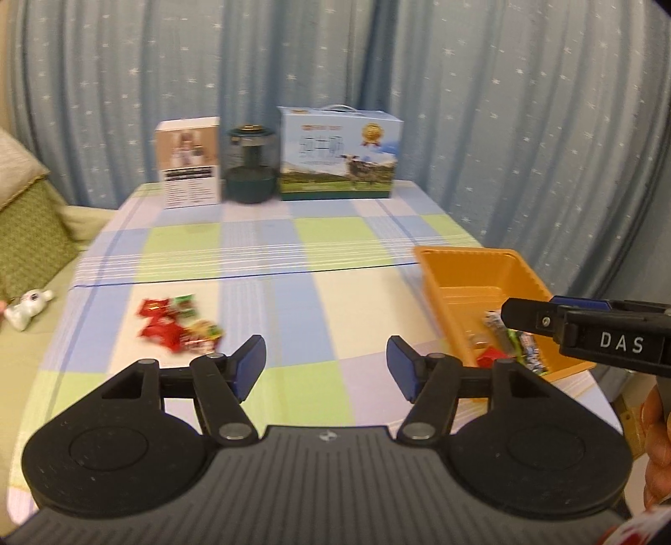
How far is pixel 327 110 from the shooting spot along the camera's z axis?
2.218 ft

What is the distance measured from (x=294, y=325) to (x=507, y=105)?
89.8 centimetres

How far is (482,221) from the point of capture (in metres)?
0.996

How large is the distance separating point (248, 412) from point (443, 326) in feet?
0.885

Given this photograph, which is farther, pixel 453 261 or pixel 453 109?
pixel 453 109

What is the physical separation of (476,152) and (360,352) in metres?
0.804

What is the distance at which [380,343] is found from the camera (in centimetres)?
40.6

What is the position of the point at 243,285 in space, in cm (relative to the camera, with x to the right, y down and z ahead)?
(-12.9, 3.1, 47.1)

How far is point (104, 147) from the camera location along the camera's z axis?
95.9cm

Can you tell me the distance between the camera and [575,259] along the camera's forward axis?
959mm

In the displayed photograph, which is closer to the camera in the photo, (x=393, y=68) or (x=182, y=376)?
(x=182, y=376)

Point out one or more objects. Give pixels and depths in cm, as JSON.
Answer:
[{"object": "milk carton box", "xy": [340, 162], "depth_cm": 69.5}, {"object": "orange tray", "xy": [470, 268], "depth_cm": 49.7}, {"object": "dark green jar", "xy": [250, 170], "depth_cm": 66.0}, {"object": "small white box", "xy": [191, 162], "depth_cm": 60.6}]

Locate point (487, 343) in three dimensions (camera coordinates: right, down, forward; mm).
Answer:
(229, 113, 399)

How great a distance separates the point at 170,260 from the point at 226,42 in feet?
2.301

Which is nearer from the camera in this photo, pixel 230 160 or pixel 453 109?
pixel 230 160

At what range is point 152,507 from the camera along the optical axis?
0.114 feet

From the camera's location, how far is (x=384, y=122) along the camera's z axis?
0.663m

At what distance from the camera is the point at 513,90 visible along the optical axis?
726 mm
